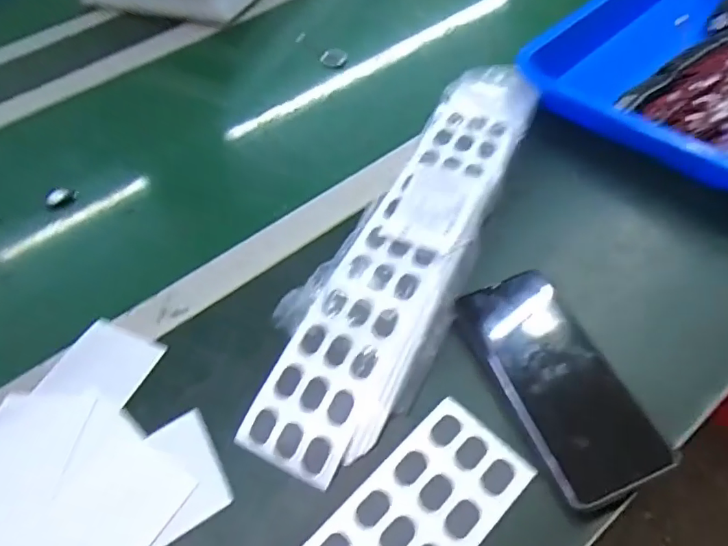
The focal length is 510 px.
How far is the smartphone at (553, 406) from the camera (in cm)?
35.2
